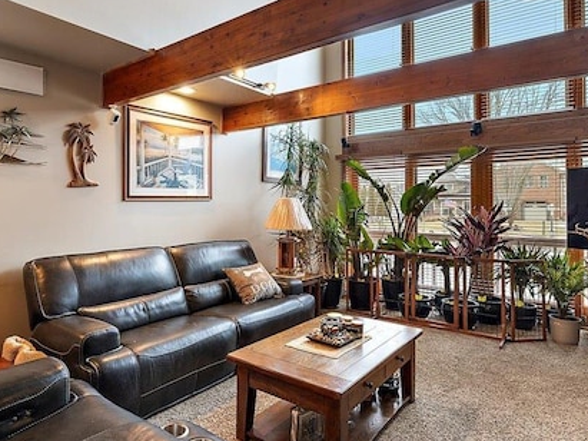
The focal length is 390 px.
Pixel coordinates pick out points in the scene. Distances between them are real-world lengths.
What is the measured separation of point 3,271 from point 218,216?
90.5 inches

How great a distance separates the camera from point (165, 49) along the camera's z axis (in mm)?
2876

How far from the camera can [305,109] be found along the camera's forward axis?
3980 millimetres

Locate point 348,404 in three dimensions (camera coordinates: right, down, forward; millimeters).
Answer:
(263, 914, 1950)

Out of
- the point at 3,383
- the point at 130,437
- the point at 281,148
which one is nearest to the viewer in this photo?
the point at 130,437

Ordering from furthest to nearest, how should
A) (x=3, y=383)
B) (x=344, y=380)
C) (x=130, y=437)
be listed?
(x=344, y=380) > (x=3, y=383) > (x=130, y=437)

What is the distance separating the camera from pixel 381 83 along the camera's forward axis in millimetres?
3610

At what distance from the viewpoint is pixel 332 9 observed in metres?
2.08

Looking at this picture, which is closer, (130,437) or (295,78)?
(130,437)

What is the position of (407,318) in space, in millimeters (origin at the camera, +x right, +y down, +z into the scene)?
(1315, 1156, 4681)

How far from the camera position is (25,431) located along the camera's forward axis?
59.8 inches

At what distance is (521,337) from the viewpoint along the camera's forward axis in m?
4.21

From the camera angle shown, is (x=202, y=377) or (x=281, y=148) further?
(x=281, y=148)

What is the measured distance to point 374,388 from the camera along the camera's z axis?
7.33ft

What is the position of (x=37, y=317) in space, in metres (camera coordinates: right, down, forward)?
(-1.75, 0.66, 2.51)

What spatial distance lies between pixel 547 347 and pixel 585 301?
1.12 m

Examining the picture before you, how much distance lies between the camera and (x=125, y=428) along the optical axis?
1.22m

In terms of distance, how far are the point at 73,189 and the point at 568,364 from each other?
178 inches

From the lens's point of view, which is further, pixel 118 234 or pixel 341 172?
pixel 341 172

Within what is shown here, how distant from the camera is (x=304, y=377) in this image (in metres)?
2.02

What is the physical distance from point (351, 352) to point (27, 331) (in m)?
2.45

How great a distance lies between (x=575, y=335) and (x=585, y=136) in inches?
85.6

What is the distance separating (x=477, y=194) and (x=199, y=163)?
3.57 metres
